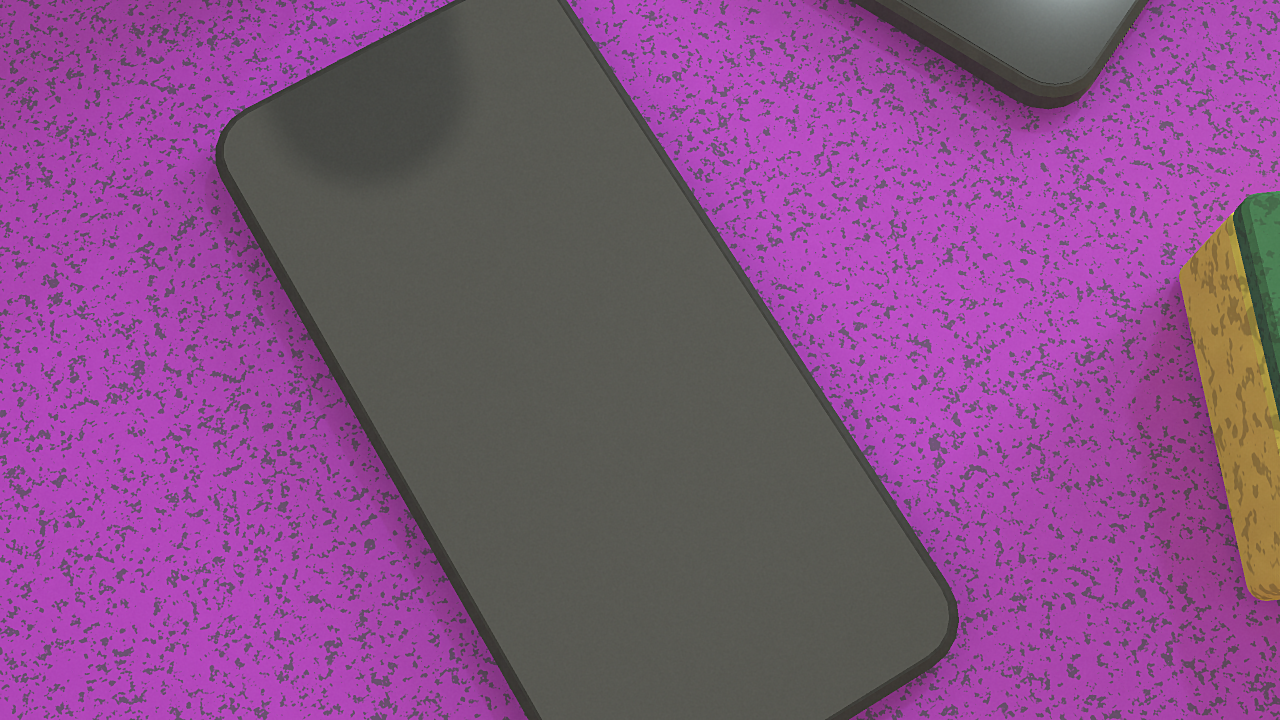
Find the distance between the point at <842, 451> and the point at <732, 427>. (Unit: cm) Answer in a sentence. As the crow flies, the point at <842, 451> to the point at <732, 427> is 2.0 cm.
Estimate the distance between the camera and the point at <289, 257>. (Unit: cm) Answer in a sentence. The picture puts the point at <289, 257> at a depth of 30.3 cm.
Can you estimate how far the point at <397, 434> is from the point at <776, 381>, in cm? Answer in a sentence. The actual distance between the point at <776, 381> and the point at <397, 434> is close to 6.7 cm.
Find the distance between the point at <913, 590> and the point at <1115, 243>. (Unit: cm) Answer in a sentence. A string stretched from the point at <913, 590> to the point at <1115, 243> would measure 7.9 cm.
camera to the point at <732, 427> distance pls
(Unit: cm) Answer in a sentence. From the viewpoint of this photo, the point at <732, 427> is 29.4 cm away.
Would you say the point at <397, 434> sits under 37 cm away from the camera? (Y/N) Y
Camera-to-point at <913, 590> range, in cm? Answer in a sentence. The point at <913, 590> lies at roughly 28.6 cm from the camera.
